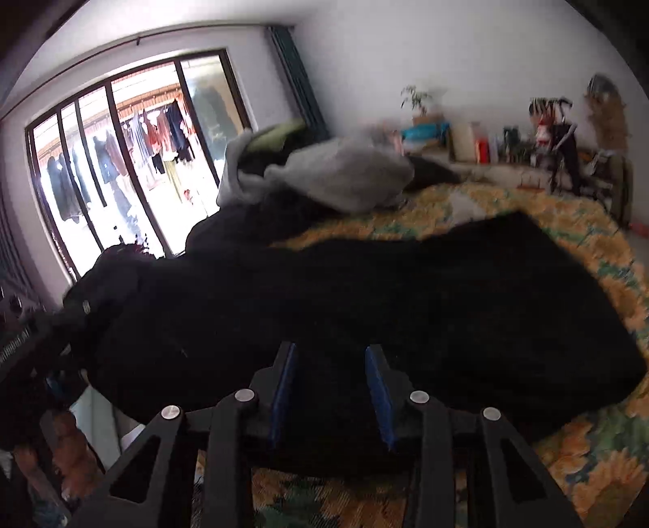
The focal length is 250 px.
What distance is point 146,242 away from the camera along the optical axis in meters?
1.845

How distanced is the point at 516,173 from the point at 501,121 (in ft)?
2.194

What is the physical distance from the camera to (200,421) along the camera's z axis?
0.064 meters

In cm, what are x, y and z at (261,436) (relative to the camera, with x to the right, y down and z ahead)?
(-1.9, 4.4, 6.1)

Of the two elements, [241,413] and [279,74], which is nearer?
[241,413]

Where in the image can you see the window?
[121,154]

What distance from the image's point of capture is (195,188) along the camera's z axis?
2.234 metres

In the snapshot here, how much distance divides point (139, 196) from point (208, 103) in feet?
4.105

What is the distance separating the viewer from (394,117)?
2136 millimetres

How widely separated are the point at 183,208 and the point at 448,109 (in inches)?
111.62

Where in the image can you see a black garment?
(365, 293)

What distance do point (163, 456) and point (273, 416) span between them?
3.7 centimetres

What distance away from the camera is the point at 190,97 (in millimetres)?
1745

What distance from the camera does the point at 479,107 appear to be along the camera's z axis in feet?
5.073

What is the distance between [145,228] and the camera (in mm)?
1822

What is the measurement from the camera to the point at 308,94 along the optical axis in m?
2.457

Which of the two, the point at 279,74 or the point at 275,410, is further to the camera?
the point at 279,74

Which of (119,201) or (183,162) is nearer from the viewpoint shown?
(119,201)

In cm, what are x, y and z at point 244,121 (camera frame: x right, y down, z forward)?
(-89.6, -176.9, 220.7)
